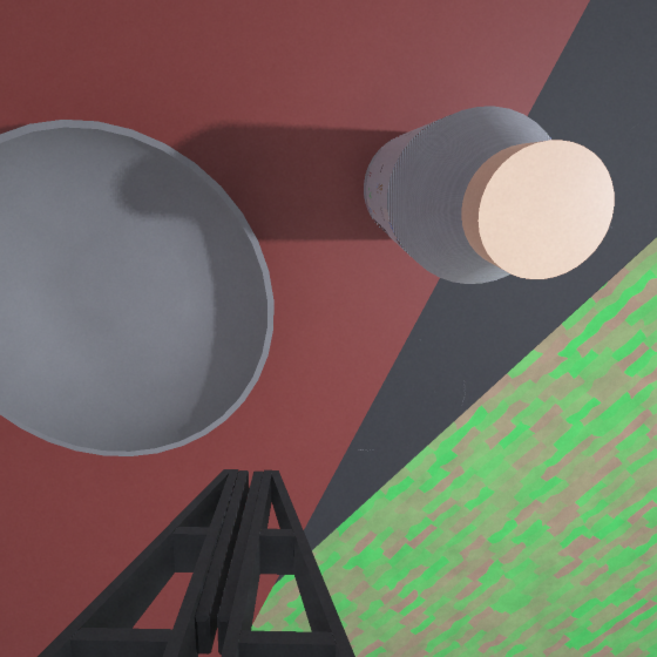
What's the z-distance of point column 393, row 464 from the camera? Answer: About 11.8 inches.
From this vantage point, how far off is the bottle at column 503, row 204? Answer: About 4.1 inches.
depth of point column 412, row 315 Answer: About 10.5 inches.
